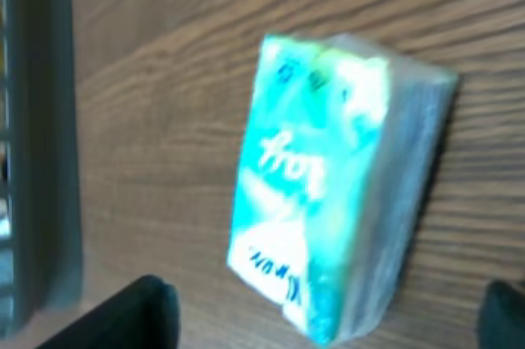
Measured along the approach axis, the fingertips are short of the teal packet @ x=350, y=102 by 28 millimeters.
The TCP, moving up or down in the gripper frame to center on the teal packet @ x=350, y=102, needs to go 32 millimeters up.
